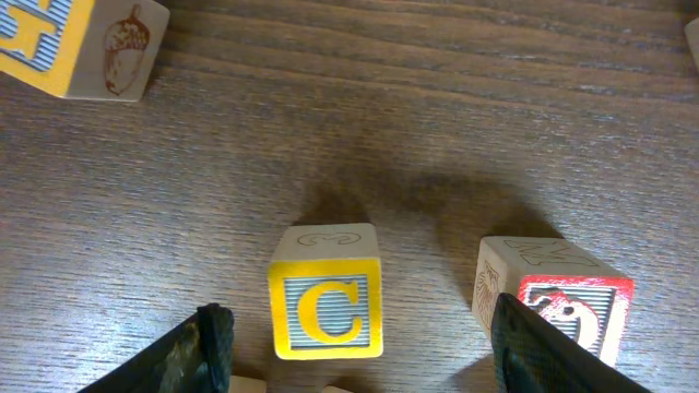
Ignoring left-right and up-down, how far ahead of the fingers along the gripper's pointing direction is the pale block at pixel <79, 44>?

The pale block at pixel <79, 44> is 1.5 centimeters ahead.

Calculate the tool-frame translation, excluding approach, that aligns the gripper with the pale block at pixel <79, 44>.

The sideways and vertical offset from the gripper's axis to the pale block at pixel <79, 44> is 6.0 centimeters left and 6.8 centimeters up.

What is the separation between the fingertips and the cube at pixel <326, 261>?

roughly 1.9 centimeters

